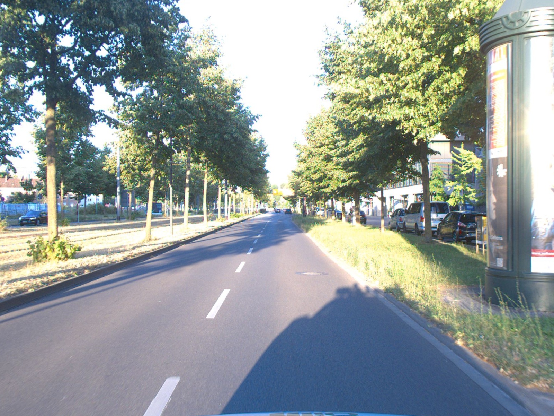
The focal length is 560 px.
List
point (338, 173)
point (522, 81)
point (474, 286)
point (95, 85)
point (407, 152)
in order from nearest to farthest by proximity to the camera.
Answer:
point (522, 81) < point (474, 286) < point (95, 85) < point (407, 152) < point (338, 173)

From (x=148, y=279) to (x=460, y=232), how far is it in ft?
54.4

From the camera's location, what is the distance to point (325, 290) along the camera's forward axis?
35.4ft

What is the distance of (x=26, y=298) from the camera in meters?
9.02

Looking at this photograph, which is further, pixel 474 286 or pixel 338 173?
pixel 338 173

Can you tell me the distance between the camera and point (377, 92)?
14329 mm

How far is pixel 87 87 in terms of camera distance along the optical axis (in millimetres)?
14135

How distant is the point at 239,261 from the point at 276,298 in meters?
7.34

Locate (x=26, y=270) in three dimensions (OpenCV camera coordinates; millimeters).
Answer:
(-5355, 1275, 12032)

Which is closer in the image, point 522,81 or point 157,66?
point 522,81

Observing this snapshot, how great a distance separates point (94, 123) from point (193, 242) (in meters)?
11.5

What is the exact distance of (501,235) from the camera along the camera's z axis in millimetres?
8911

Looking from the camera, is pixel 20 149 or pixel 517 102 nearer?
pixel 517 102

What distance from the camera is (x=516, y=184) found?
28.2 ft

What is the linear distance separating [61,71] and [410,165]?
53.5 feet

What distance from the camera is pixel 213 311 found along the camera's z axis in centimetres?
848

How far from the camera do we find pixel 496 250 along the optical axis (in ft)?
29.6

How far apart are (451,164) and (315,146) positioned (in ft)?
80.5

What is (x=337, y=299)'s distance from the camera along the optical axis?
9.85m

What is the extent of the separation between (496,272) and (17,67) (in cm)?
1103

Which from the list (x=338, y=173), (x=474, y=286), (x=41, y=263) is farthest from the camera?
(x=338, y=173)

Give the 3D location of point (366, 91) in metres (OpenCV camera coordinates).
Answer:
(2.33, -2.88, 14.52)

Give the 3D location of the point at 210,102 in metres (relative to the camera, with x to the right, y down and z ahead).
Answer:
(-3.88, -5.86, 32.54)
